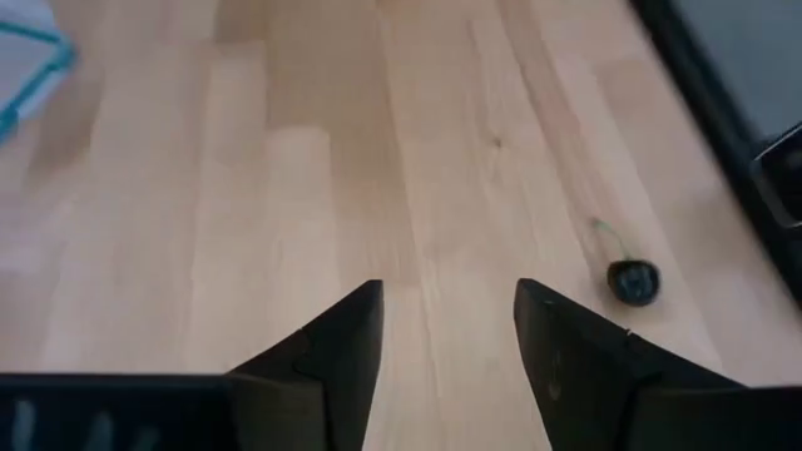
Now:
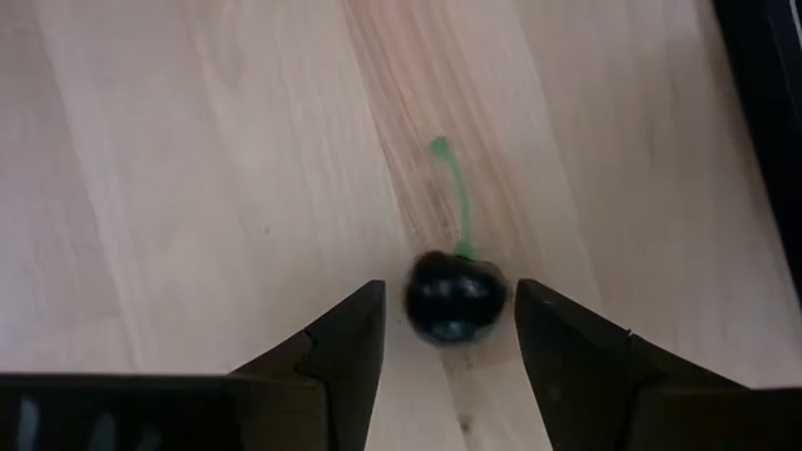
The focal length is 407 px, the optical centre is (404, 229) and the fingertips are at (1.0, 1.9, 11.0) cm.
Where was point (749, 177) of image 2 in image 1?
[757, 244]
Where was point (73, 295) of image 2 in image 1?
[393, 274]
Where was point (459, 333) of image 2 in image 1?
[642, 298]
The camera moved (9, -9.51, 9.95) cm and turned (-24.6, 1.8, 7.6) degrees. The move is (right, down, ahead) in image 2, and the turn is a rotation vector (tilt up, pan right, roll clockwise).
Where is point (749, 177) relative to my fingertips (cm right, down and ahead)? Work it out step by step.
In image 1: (757, 244)
Lens distortion: small
With the camera's turn undone = (757, 244) rotated by (24.6, -1.8, -7.6) degrees = (758, 11)
Shift in y = 11 - 177 = -166 px
Pixels from centre = 11 - 229 = -218 px
Depth = (focal length * move down - pixels from centre * move ahead) / shift = (407 * (-9.51) - (-218) * 9.95) / (-166) = (-3870.57 - (-2169.1)) / (-166) = -1701.47 / (-166) = 10.2 cm
Right of the camera ~ 8.8 cm
Down from the camera ~ -1.3 cm
Offset = (right, down, depth) - fingertips = (8.8, -1.3, 10.2) - (1.0, 1.9, 11.0) = (7.8, -3.2, -0.8) cm
Between the fingers? no
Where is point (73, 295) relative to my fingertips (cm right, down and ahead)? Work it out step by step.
In image 1: (393, 274)
Lens distortion: small
With the camera's turn undone = (393, 274) rotated by (24.6, -1.8, -7.6) degrees = (373, 97)
Shift in x = 373 - 73 = 300 px
Pixels from centre = 373 - 404 = -31 px
Depth = (focal length * move right - pixels from centre * move ahead) / shift = (407 * 9 - (-31) * 9.95) / 300 = (3663 - (-308.45)) / 300 = 3971.45 / 300 = 13.2 cm
Right of the camera ~ -10.9 cm
Down from the camera ~ 2.2 cm
Offset = (right, down, depth) - fingertips = (-10.9, 2.2, 13.2) - (1.0, 1.9, 11.0) = (-11.9, 0.3, 2.2) cm
Between the fingers? no
